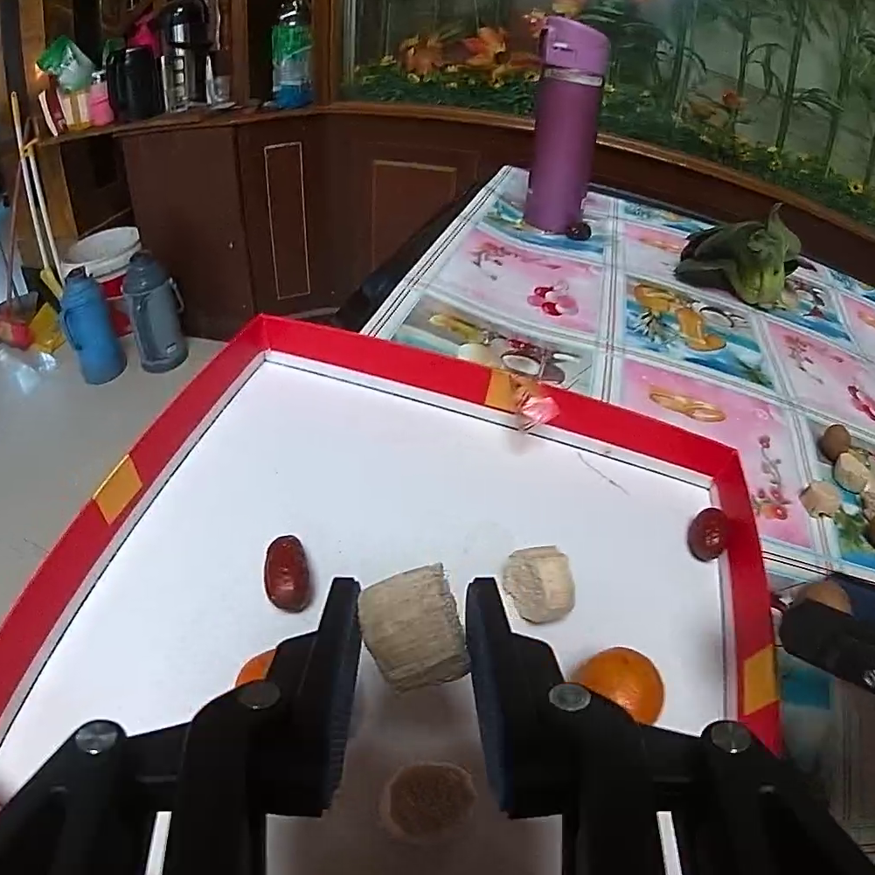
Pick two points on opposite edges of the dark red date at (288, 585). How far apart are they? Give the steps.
Real span ~ 2.8 cm
Edge pixels: (280, 536), (293, 613)
Span in pixels = sqrt((293 - 280)**2 + (613 - 536)**2) = 78 px
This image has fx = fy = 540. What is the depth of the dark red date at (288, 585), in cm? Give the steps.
Distance = focal length * real span / span in pixels = 540 * 2.8 / 78 = 19.4 cm
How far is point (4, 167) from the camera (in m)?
1.326
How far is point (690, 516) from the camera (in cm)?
23.7
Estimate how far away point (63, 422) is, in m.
1.336
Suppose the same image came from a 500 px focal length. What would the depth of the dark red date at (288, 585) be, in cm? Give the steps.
Distance = focal length * real span / span in pixels = 500 * 2.8 / 78 = 17.9 cm
